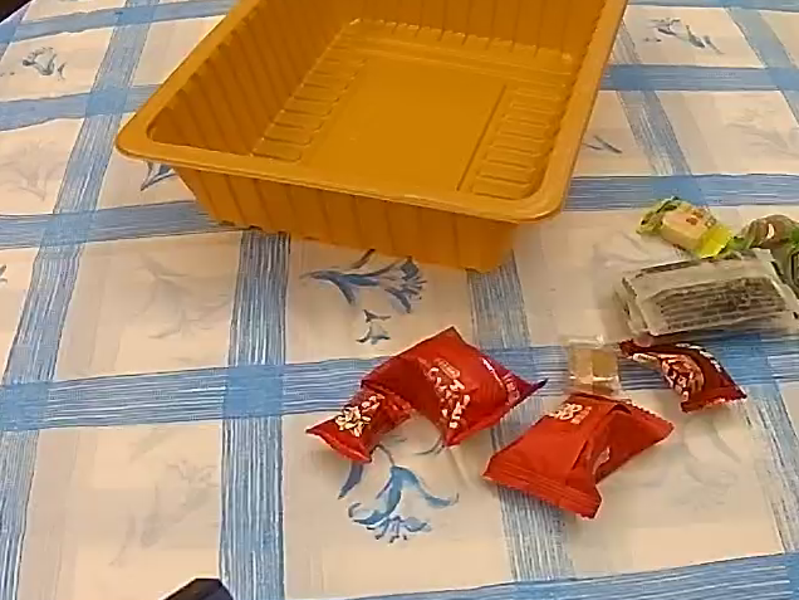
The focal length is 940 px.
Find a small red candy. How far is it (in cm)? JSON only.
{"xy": [445, 379], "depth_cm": 37.4}
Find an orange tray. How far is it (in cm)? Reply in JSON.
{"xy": [396, 89], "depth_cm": 55.2}
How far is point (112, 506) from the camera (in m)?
0.356
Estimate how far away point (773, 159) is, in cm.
54.1
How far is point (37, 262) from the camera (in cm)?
44.0
